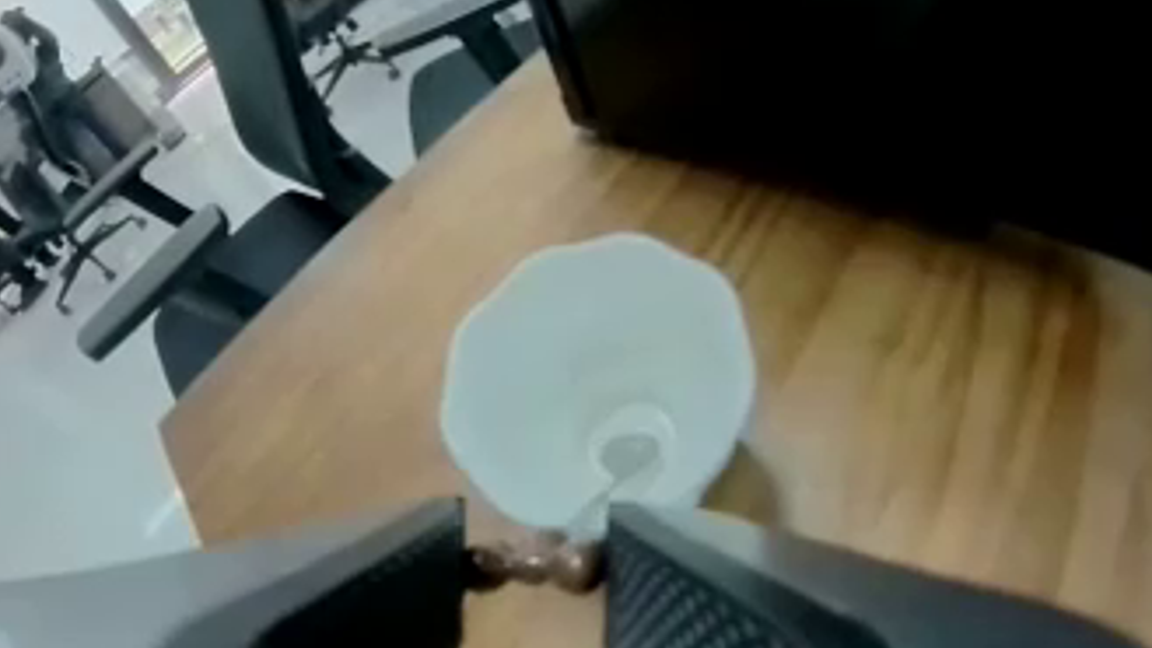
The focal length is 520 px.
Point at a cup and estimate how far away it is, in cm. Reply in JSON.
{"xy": [579, 362], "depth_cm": 19.3}
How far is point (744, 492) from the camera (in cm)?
20.3
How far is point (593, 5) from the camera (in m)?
0.28
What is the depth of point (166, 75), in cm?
425.0
